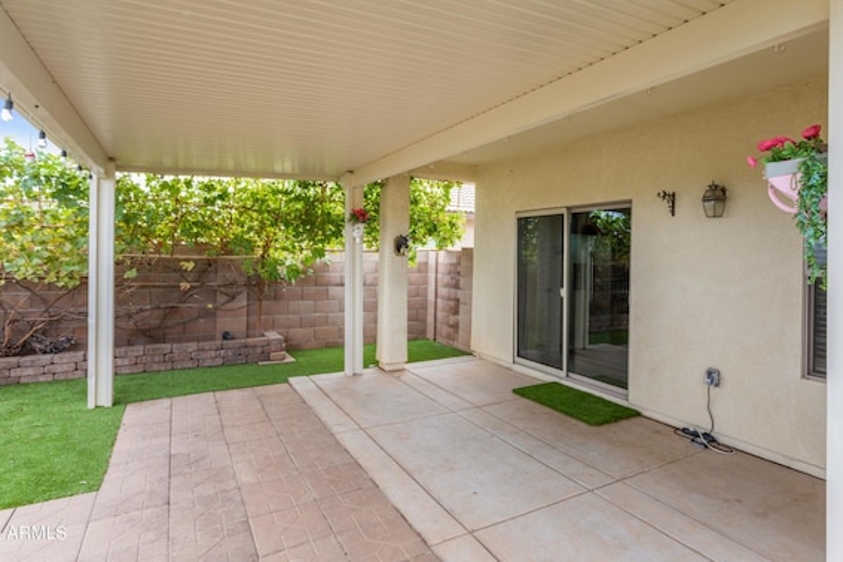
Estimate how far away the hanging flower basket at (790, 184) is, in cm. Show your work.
Edge pixels: (767, 196), (827, 196)
Actual size ≈ 23.9 cm
Size in pixels = 827 - 767 = 60 px
Focal length ≈ 480 px
Depth = focal length × actual size / size in pixels = 480 × 23.9 / 60 = 191.2 cm
